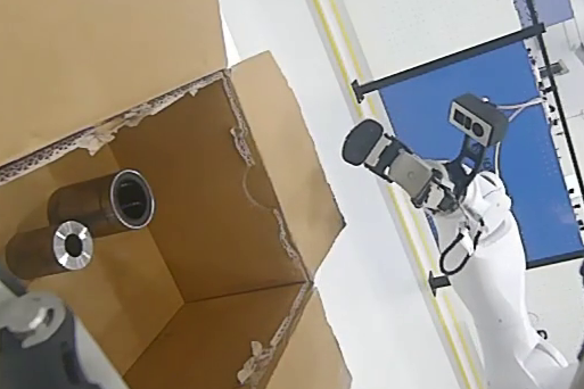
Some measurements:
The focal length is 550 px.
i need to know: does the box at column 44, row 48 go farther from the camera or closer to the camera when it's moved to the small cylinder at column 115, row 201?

farther

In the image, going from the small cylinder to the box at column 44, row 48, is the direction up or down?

up

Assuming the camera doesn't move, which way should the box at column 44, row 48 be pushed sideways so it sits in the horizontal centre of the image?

right

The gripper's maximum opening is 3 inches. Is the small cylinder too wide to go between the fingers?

no

